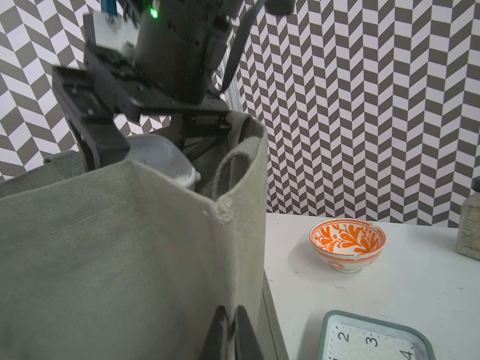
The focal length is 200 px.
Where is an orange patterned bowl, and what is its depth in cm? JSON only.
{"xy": [348, 242], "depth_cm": 38.3}
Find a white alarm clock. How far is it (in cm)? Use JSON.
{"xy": [359, 339], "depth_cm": 22.9}
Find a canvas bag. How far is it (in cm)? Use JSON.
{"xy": [79, 267], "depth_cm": 12.5}
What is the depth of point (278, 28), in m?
0.51
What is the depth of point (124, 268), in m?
0.14
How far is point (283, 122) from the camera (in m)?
0.59
